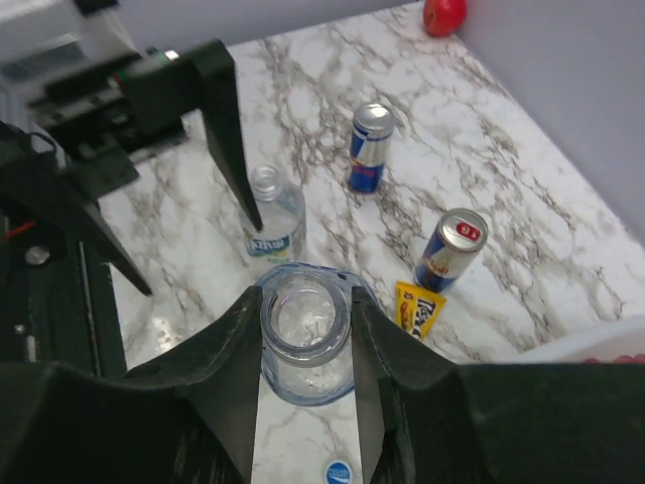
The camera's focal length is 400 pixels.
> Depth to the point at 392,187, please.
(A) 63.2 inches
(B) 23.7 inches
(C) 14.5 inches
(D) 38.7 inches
B
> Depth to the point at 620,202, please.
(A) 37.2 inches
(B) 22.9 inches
B
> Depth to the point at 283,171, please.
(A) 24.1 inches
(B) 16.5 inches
A
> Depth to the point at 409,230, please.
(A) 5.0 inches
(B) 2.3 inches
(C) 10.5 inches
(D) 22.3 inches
D
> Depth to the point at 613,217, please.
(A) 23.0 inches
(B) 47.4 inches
A
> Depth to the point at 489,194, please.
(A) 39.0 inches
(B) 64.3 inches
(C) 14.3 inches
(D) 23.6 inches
D
